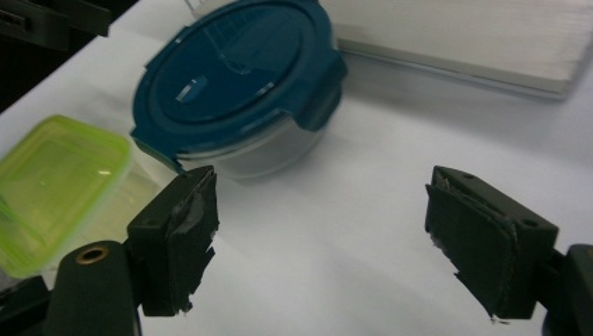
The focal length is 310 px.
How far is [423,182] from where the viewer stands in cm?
19.0

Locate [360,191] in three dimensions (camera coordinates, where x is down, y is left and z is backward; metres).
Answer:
(0.015, -0.042, -0.200)

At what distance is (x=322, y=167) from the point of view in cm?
21.9

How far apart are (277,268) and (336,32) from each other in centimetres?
20.4

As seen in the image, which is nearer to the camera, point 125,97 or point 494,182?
point 494,182

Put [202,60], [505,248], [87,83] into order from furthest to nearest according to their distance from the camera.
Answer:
[87,83], [202,60], [505,248]

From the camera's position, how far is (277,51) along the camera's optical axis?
19.2cm

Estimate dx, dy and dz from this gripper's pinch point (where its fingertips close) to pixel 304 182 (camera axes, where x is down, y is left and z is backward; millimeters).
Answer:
(4, 3, -105)

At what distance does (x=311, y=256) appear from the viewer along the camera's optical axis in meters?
0.188

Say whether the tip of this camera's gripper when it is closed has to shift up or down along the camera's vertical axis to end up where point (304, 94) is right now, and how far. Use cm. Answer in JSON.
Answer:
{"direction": "up", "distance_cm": 4.6}

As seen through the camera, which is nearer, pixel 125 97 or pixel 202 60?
pixel 202 60

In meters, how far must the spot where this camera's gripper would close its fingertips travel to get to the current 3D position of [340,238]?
0.086

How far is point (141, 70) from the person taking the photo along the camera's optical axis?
0.376 m

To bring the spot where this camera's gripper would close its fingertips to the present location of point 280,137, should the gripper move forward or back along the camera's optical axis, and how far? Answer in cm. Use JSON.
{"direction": "forward", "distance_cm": 7.4}

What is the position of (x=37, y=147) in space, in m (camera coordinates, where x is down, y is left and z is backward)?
(-0.017, 0.227, -0.264)

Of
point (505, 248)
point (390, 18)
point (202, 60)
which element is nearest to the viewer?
point (505, 248)

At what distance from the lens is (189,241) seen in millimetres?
75

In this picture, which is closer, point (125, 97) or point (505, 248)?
point (505, 248)

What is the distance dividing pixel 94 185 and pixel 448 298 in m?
0.237

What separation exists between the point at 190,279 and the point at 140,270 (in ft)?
0.040

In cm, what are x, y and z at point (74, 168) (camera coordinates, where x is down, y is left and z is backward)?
(0.1, 17.0, -23.2)

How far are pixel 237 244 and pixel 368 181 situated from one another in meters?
0.099

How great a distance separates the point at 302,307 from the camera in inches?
6.85

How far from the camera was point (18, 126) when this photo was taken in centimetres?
40.1

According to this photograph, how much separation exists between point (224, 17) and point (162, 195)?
198 millimetres

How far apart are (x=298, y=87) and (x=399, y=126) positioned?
8.7 cm

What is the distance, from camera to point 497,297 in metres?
0.070
